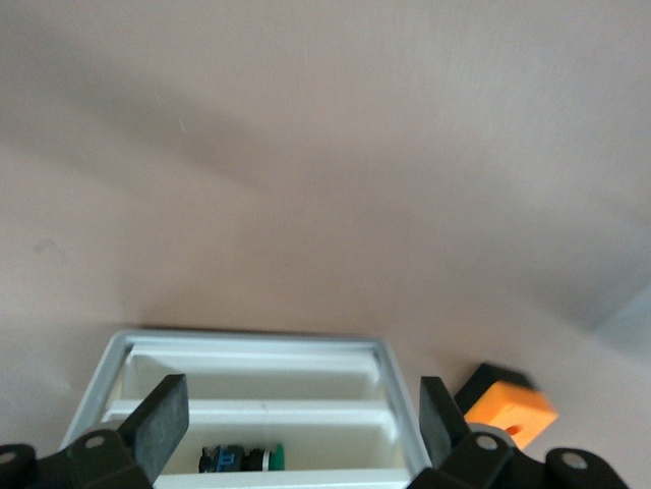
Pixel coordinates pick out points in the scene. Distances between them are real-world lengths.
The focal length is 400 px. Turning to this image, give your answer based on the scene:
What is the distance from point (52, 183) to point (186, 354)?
194mm

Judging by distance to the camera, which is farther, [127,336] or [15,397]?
[15,397]

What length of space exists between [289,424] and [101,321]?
8.52 inches

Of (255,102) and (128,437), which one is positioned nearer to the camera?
(128,437)

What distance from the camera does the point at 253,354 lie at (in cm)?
40.7

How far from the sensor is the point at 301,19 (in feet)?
0.907

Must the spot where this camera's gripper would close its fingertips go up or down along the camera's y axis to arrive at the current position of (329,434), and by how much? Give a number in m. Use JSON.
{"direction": "down", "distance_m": 0.116}

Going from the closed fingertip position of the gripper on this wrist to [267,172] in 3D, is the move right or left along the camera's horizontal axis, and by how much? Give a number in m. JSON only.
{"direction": "left", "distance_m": 0.042}

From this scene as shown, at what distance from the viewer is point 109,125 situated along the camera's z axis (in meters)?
0.302

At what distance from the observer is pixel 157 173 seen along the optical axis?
325 mm

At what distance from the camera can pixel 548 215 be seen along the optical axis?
38.0 centimetres

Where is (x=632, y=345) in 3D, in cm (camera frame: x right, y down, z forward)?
(38.2, 12.2, 49.2)

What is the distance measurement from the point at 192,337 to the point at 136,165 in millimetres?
179

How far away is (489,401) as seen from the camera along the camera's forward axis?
45.8 cm

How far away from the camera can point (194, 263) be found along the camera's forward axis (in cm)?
37.2

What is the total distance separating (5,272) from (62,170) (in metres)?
0.126

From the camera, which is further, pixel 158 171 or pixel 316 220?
pixel 316 220

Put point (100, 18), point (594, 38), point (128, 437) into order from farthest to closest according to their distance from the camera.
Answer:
point (594, 38), point (100, 18), point (128, 437)

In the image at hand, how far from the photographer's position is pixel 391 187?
1.148 feet

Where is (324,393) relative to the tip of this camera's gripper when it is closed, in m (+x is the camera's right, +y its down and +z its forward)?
(0.006, 0.106, 0.293)

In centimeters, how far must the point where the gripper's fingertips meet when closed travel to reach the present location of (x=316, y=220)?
21.5

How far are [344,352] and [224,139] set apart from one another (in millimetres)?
251

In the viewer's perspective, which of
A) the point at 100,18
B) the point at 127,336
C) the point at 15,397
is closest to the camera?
the point at 100,18

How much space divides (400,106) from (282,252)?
0.166m

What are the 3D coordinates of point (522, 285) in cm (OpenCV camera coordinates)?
(20.9, 4.0, 42.4)

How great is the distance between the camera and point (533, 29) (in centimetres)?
29.2

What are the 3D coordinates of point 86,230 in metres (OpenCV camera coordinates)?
(-0.213, -0.016, 0.345)
